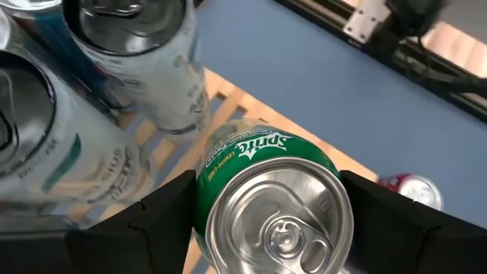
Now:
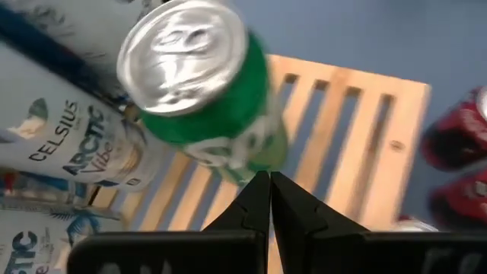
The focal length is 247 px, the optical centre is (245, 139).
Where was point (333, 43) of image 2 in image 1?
[306, 89]
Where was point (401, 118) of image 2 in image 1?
hidden
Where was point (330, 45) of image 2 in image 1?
[303, 90]
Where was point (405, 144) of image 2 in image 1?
hidden
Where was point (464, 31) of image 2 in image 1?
[396, 117]
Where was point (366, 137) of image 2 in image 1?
hidden
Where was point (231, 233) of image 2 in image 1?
on the gripper
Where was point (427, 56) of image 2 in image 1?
[369, 127]
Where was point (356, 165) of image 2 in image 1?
hidden
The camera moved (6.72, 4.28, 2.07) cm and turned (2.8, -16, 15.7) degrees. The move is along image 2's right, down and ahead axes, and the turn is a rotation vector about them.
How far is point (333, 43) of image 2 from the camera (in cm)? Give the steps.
In image 1: (306, 89)
Lens distortion: small
With the camera's turn undone = (306, 89) rotated by (-2.8, 16, -15.7) degrees = (368, 71)
Shift in x = 368 - 333 = 35 px
Pixels from centre = 368 - 245 = 123 px
Depth = (focal length * move right - pixels from centre * move ahead) / shift = (247 * 6.72 - 123 * 2.07) / 35 = (1659.84 - 254.61) / 35 = 1405.23 / 35 = 40.1 cm
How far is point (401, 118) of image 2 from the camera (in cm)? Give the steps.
In image 1: hidden, so can't triangulate
Estimated depth ~ 18.7 cm
